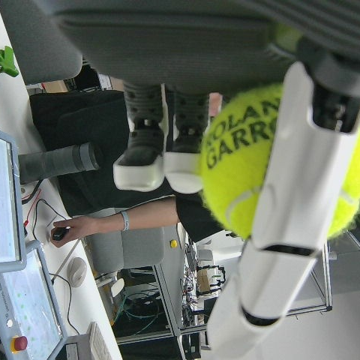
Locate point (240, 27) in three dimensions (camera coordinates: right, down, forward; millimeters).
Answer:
(16, -39, 87)

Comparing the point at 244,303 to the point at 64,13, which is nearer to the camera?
the point at 64,13

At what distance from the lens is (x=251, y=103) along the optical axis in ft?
0.372

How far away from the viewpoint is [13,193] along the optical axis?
789 millimetres

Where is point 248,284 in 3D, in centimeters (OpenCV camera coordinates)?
(2.7, 4.2, 13.9)

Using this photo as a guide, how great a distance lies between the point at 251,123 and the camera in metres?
0.114

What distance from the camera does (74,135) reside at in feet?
3.743

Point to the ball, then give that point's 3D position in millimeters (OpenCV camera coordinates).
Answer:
[244, 165], at (24, -5, 126)

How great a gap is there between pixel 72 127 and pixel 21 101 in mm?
175

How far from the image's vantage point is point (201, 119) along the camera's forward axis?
19.6 cm

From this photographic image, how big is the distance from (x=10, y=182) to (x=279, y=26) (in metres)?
0.810

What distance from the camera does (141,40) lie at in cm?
9.6

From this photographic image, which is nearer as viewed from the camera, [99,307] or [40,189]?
[40,189]

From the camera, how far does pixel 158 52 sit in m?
0.102

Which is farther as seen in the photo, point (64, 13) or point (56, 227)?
point (56, 227)

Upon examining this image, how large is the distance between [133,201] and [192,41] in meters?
1.161

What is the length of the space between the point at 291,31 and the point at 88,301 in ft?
4.259

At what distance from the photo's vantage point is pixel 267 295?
135 millimetres
